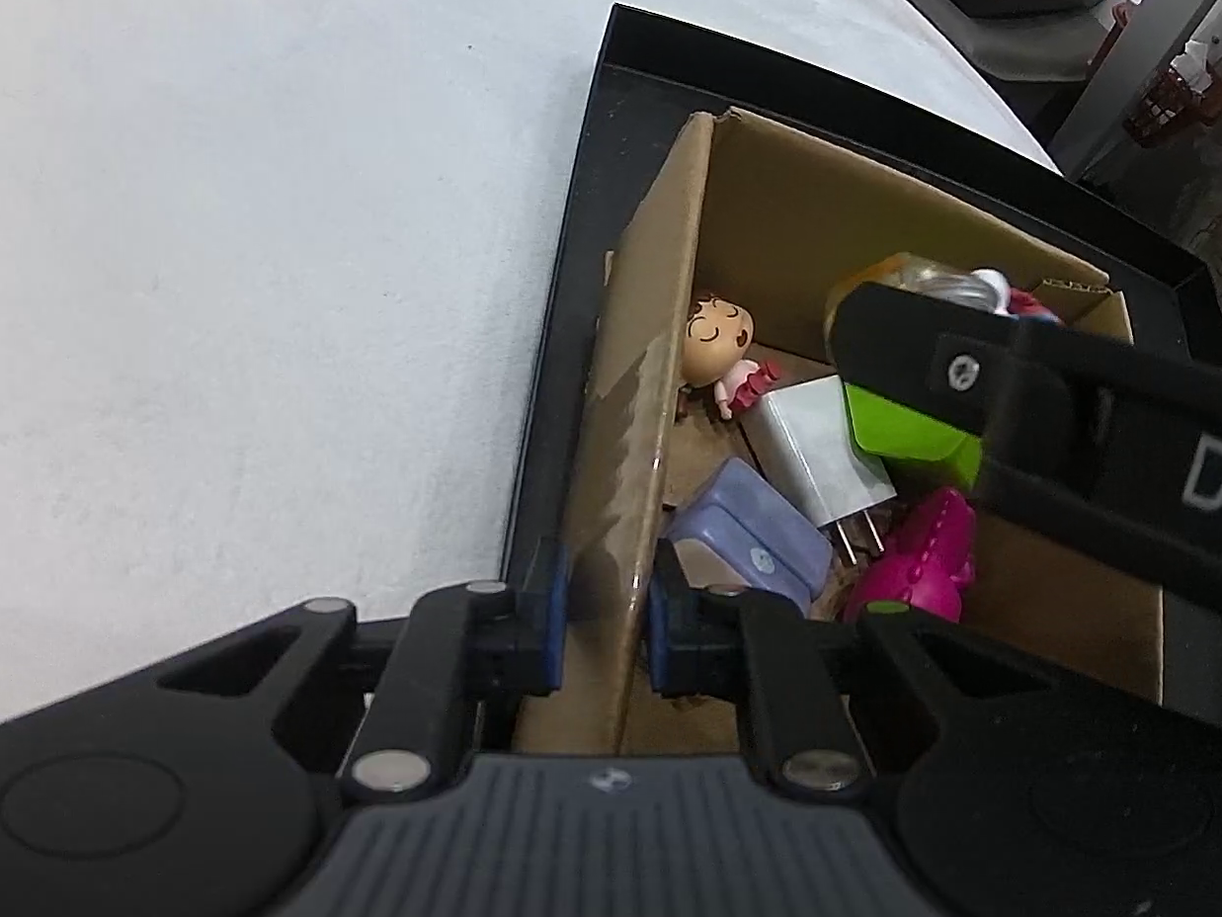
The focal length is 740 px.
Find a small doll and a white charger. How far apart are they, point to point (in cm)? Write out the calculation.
Small doll: pixel (715, 340), depth ≈ 21.1 cm
White charger: pixel (819, 449), depth ≈ 21.1 cm
Difference across the image ≈ 4.5 cm
Depth difference = 21.1 - 21.1 = 0.0 cm
Straight-line distance = sqrt(difference across the image^2 + depth difference^2) = sqrt(4.5^2 + 0.0^2) = 4.5 cm
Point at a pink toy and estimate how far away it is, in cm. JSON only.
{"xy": [918, 562], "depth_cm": 19.6}
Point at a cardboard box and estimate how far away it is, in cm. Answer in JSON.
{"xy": [824, 197], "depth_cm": 18.9}
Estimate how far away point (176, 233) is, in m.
0.22
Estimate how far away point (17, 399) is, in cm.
17.9
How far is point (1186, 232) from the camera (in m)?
0.55
